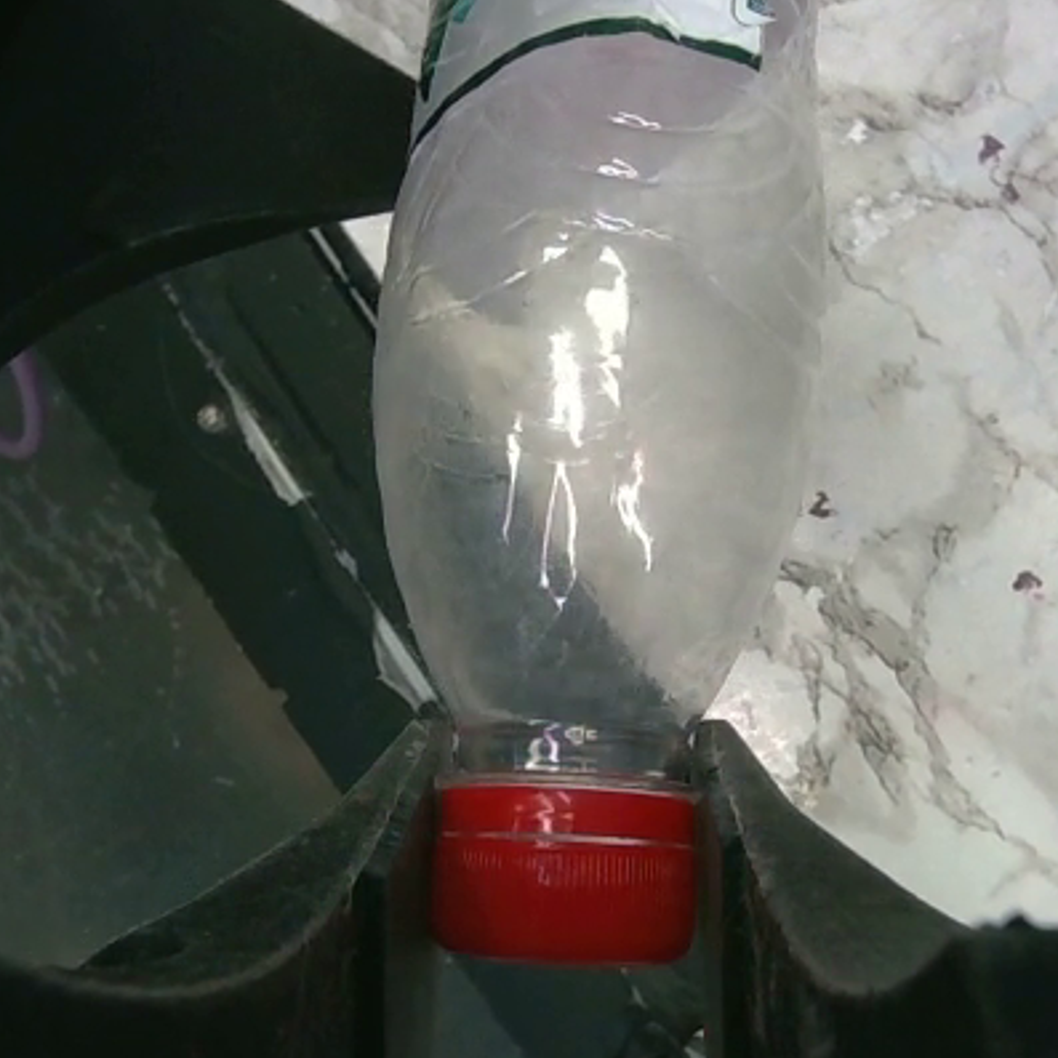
> Based on the photo, is the cap at (x=555, y=872) too wide to grip with fingers that open to 50 mm? Yes or no?
no
> Which direction on screen, down or up, brings the cap at (x=555, y=872) to the bottle?
up
